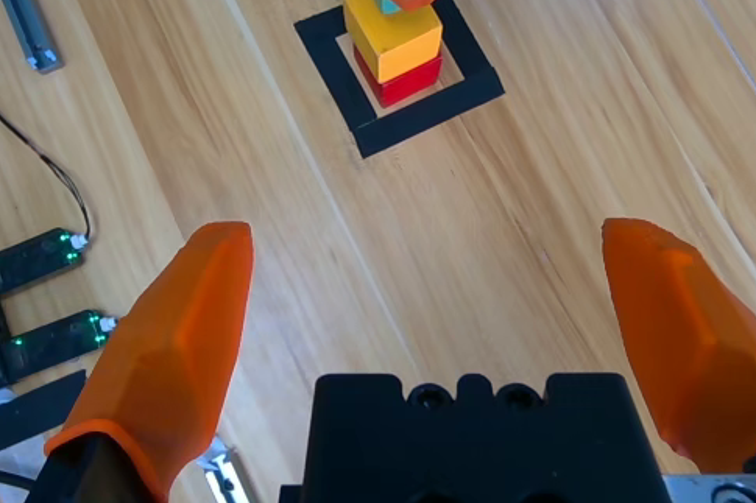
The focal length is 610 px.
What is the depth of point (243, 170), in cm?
37.8
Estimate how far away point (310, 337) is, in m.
0.362
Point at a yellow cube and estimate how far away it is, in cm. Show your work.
Position in the image: (396, 42)
Edge pixels: (354, 44), (429, 6)
Size in pixels = √((429 − 354)² + (44 − 6)²) = 84 px
Real size ≈ 4.6 cm
Distance = focal length × real size ÷ size in pixels = 610 × 4.6 ÷ 84 = 33.4 cm
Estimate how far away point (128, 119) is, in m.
0.380
